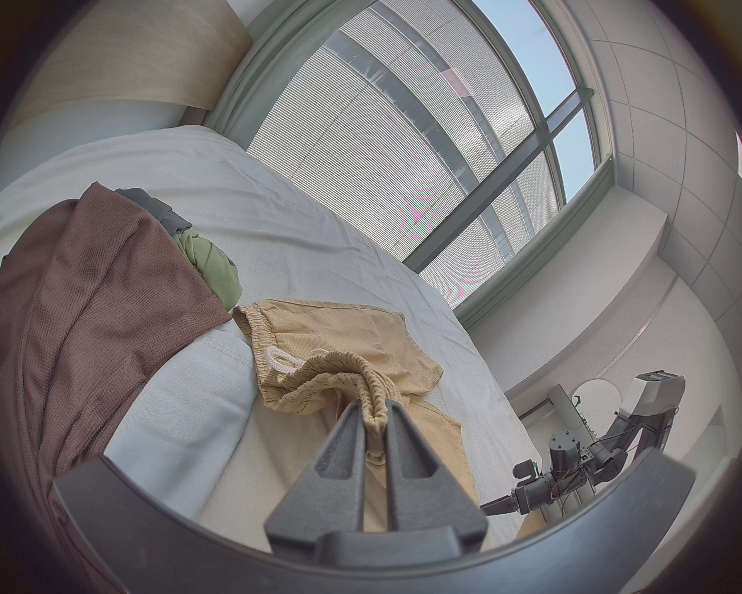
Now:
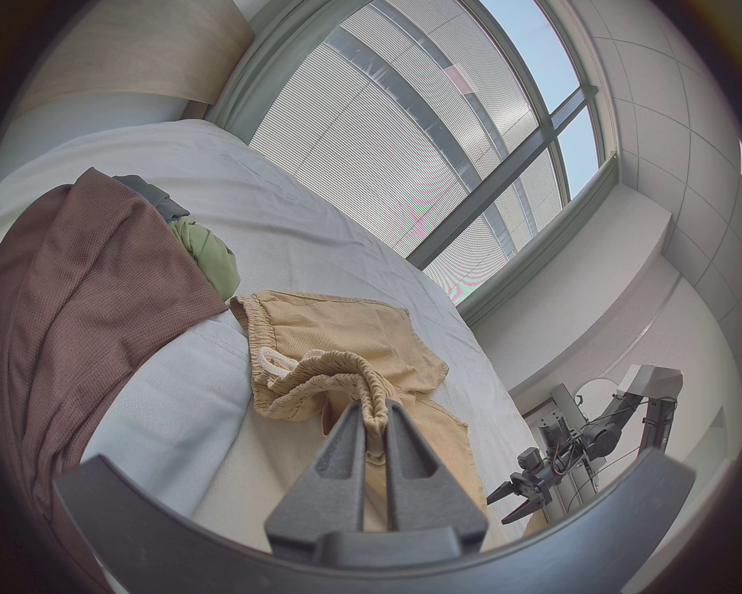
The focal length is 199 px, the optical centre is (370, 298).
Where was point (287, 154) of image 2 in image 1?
[285, 159]
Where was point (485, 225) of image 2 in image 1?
[482, 227]
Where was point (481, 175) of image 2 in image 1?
[478, 178]
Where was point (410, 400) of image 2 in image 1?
[405, 401]
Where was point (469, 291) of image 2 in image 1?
[467, 293]
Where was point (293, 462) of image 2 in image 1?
[293, 460]
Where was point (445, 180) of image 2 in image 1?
[442, 182]
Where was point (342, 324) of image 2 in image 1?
[339, 330]
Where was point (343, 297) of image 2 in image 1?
[340, 304]
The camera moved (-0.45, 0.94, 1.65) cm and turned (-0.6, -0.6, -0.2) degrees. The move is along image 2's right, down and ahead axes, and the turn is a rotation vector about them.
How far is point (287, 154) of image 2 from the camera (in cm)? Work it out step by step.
In image 1: (285, 159)
Lens distortion: too large to triangulate
Estimated depth ≈ 87.1 cm
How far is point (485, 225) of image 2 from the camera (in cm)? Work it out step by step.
In image 1: (482, 227)
Lens distortion: too large to triangulate
Estimated depth ≈ 137.0 cm
